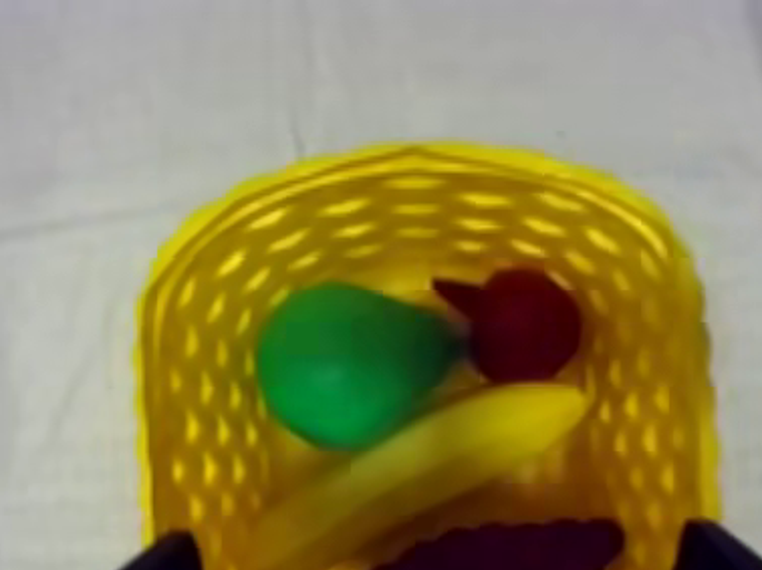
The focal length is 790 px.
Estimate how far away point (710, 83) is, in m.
0.357
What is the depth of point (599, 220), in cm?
26.2
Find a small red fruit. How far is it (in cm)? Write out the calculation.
Pixel: (521, 323)
Opposite edges: (503, 270), (520, 381)
Apparent size = sqrt((520 - 503)^2 + (381 - 270)^2) = 112 px
Real size ≈ 4.4 cm
Distance = focal length * real size / apparent size = 790 * 4.4 / 112 = 31.0 cm
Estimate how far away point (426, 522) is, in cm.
32.5
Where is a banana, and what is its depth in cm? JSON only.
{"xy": [416, 474], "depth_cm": 29.8}
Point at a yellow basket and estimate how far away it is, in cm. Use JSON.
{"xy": [416, 170], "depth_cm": 25.0}
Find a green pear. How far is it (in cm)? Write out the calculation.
Pixel: (351, 363)
Opposite edges: (265, 324), (426, 404)
Apparent size = sqrt((426 - 265)^2 + (404 - 324)^2) = 180 px
Real size ≈ 6.8 cm
Distance = focal length * real size / apparent size = 790 * 6.8 / 180 = 29.8 cm
